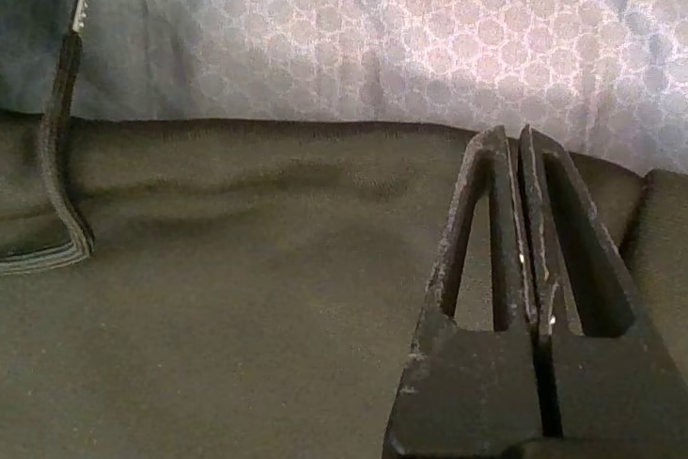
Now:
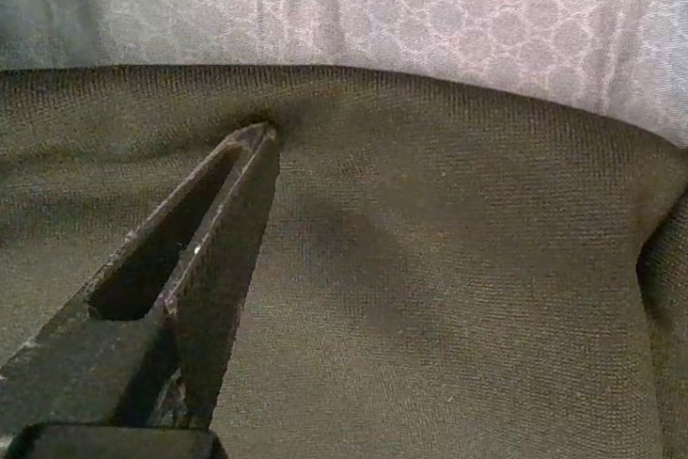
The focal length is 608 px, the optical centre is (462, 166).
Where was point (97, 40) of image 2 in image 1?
[188, 94]
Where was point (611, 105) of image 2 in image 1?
[592, 147]
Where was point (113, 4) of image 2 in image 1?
[204, 66]
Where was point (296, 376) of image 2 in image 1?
[339, 365]
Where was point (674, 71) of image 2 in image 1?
[641, 121]
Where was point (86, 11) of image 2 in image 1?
[181, 72]
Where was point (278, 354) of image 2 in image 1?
[325, 347]
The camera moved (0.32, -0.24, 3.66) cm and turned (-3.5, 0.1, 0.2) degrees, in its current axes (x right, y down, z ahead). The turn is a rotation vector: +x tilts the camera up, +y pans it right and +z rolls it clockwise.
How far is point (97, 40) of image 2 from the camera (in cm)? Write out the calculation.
In image 1: (188, 94)
Lens distortion: small
Without the rotation = (188, 94) rotated by (3.5, -0.1, -0.2) degrees = (184, 57)
Parallax in x = 184 - 97 = 87 px
Pixels from centre = 184 - 462 = -278 px
Depth = (focal length * move right - pixels from centre * move ahead) / parallax = (608 * 0.32 - (-278) * 3.66) / 87 = (194.56 - (-1017.48)) / 87 = 1212.04 / 87 = 13.9 cm
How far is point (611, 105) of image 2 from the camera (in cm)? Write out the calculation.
In image 1: (592, 147)
Lens distortion: small
Without the rotation = (592, 147) rotated by (3.5, -0.1, -0.2) degrees = (591, 109)
Parallax in x = 591 - 611 = -20 px
Pixels from centre = 591 - 462 = 129 px
Depth = (focal length * move right - pixels from centre * move ahead) / parallax = (608 * 0.32 - 129 * 3.66) / (-20) = (194.56 - 472.14) / (-20) = -277.58 / (-20) = 13.9 cm
